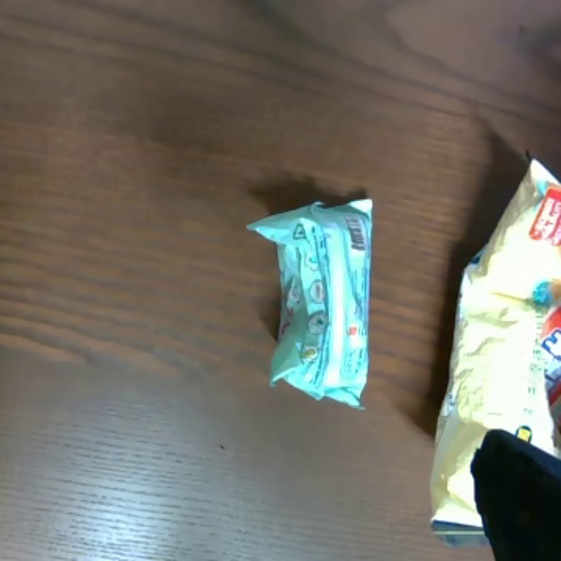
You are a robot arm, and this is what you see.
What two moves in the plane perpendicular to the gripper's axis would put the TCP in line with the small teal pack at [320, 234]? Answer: 53 millimeters right; 28 millimeters down
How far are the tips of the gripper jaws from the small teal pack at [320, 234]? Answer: About 202 millimeters
